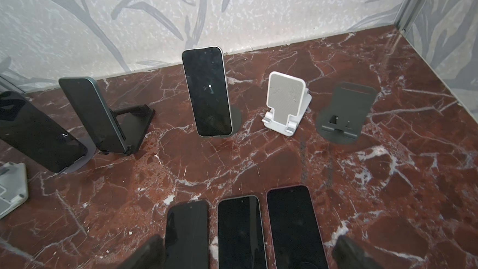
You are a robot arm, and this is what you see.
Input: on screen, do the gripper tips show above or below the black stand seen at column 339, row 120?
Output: below
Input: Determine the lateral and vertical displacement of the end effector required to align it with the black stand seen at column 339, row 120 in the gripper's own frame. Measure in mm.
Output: 162 to the right / 28 down
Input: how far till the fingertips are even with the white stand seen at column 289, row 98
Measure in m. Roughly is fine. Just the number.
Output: 0.26
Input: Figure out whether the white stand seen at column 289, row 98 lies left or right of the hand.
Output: right
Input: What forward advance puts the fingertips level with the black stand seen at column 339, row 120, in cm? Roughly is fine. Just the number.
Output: 23
